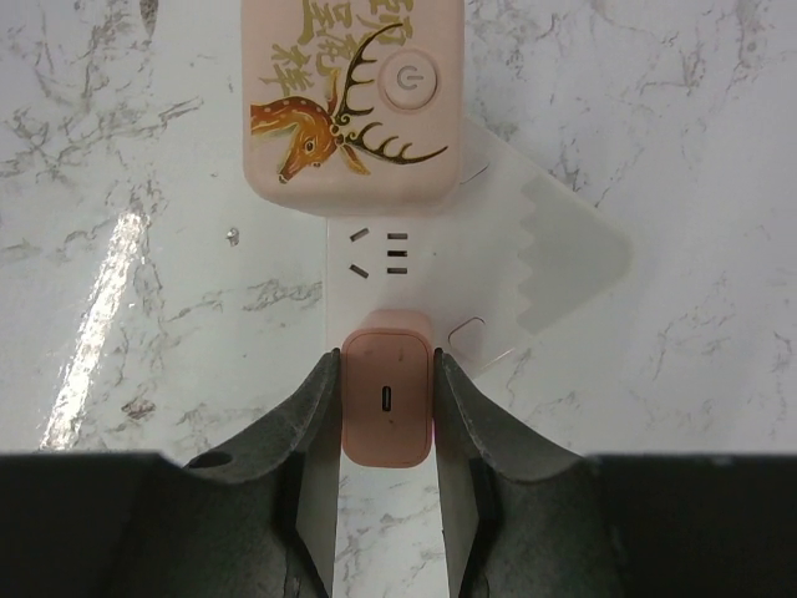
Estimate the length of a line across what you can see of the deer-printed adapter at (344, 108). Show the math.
True span ≈ 5.3 cm
Edge pixels: (243, 108), (461, 108)
Span in the image = 461 − 243 = 218 px
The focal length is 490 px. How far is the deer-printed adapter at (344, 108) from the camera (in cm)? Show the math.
Depth = focal length × true span ÷ span in the image = 490 × 5.3 ÷ 218 = 11.9 cm
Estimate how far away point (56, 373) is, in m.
0.20
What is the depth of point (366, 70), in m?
0.12
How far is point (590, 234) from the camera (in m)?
0.19
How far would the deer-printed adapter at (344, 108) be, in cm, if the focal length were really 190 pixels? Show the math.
Depth = focal length × true span ÷ span in the image = 190 × 5.3 ÷ 218 = 4.6 cm
